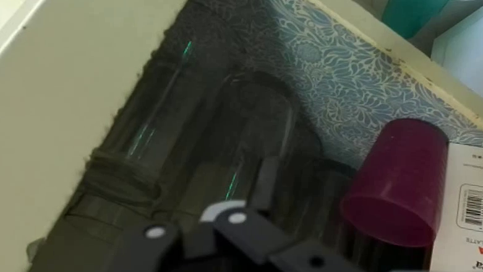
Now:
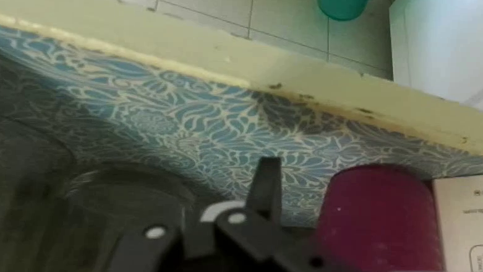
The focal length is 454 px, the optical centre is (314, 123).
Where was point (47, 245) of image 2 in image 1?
[220, 106]
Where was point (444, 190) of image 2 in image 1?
[454, 150]
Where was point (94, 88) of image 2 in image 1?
[294, 23]
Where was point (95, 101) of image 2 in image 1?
[287, 31]
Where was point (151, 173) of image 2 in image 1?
[282, 86]
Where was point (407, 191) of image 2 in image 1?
[433, 141]
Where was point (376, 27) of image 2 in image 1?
hidden
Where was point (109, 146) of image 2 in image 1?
[270, 61]
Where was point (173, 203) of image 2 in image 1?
[288, 109]
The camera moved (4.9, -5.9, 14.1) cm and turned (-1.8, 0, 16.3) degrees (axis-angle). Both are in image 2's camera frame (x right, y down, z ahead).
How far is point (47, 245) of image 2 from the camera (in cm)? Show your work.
In image 1: (220, 106)
Lens distortion: small
Corrected for the turn = (220, 106) rotated by (1.8, 0, -16.3) degrees = (217, 119)
Parallax in x = 217 - 47 = 170 px
Pixels from centre = 217 - 314 = -97 px
Depth = (focal length * move right - pixels from centre * move ahead) / parallax = (454 * 4.9 - (-97) * 14.1) / 170 = (2224.6 - (-1367.7)) / 170 = 3592.3 / 170 = 21.1 cm
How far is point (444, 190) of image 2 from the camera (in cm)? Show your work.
In image 1: (454, 150)
Lens distortion: small
Corrected for the turn = (454, 150) rotated by (1.8, 0, -16.3) degrees = (454, 96)
Parallax in y = 96 - 190 = -94 px
Pixels from centre = 96 - 123 = -27 px
Depth = (focal length * move down - pixels from centre * move ahead) / parallax = (454 * (-5.9) - (-27) * 14.1) / (-94) = (-2678.6 - (-380.7)) / (-94) = -2297.9 / (-94) = 24.4 cm
